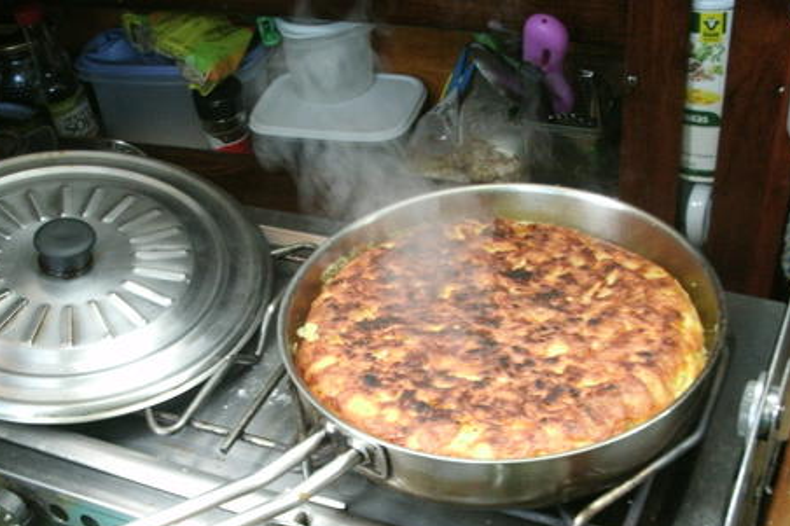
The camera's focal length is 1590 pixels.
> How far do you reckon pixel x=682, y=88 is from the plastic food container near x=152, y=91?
48.6 centimetres
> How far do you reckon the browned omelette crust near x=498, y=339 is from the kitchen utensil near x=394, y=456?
13.5 centimetres
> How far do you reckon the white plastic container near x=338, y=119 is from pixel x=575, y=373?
42.7 centimetres
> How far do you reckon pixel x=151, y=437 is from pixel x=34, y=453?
7.7 centimetres
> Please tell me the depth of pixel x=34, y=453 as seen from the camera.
103.3 centimetres
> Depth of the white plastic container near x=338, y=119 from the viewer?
130.1 centimetres
